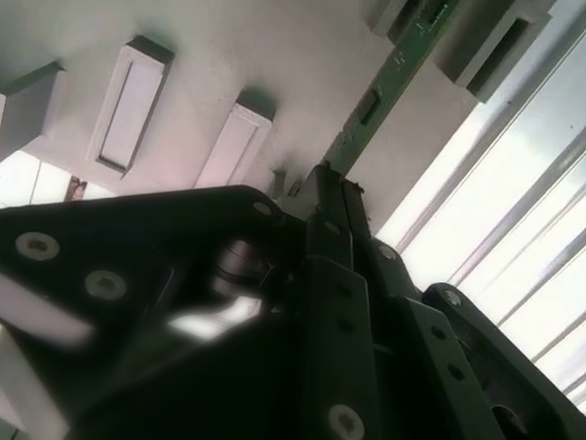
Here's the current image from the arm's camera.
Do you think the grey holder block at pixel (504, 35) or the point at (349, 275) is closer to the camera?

the point at (349, 275)

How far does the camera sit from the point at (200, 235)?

~9.9 cm

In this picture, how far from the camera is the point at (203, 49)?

~18.9 cm

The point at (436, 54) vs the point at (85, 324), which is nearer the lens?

the point at (85, 324)

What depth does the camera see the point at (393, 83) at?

~15.9 cm

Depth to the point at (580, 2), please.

~18.0 cm

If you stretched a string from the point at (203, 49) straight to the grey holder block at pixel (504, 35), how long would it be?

~11.5 cm

